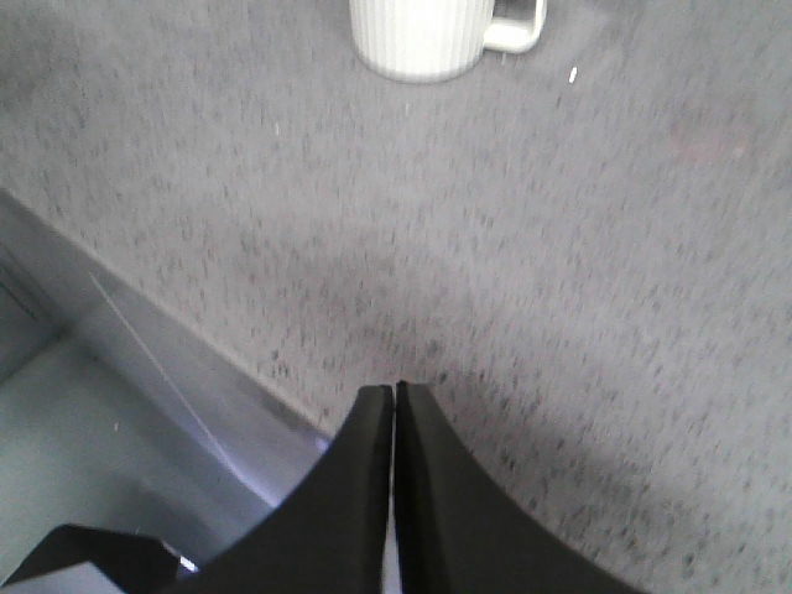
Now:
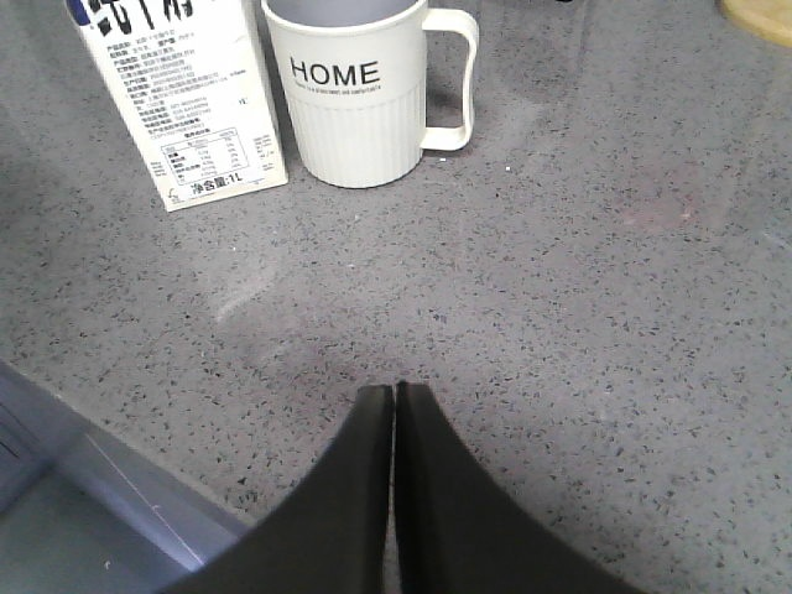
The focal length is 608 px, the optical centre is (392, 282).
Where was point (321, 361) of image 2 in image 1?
[360, 251]
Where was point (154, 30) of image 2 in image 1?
out of view
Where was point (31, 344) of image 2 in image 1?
[66, 199]
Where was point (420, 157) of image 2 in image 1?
[480, 55]
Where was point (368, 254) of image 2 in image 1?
[416, 148]
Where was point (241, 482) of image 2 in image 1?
[274, 356]
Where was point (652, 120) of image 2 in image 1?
[733, 40]
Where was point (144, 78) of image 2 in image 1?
out of view
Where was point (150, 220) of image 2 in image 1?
[191, 87]
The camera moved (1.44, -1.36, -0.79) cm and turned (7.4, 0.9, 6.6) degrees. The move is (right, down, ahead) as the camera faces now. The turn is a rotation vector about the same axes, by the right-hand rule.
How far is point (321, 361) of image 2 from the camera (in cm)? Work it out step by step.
Match in image 1: (360, 251)
Lens distortion: small
With the camera's turn undone = (360, 251) rotated by (-7.4, -0.9, -6.6) degrees = (352, 334)
Parallax in x = 352 - 321 = 31 px
Pixels from centre = 352 - 392 = -40 px
Depth = (focal length * move right - pixels from centre * move ahead) / parallax = (608 * 1.44 - (-40) * (-0.79)) / 31 = (875.52 - 31.6) / 31 = 843.92 / 31 = 27.2 cm
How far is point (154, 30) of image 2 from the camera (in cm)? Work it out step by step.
Match in image 1: out of view, so can't triangulate
Depth by eye ~ 27.0 cm
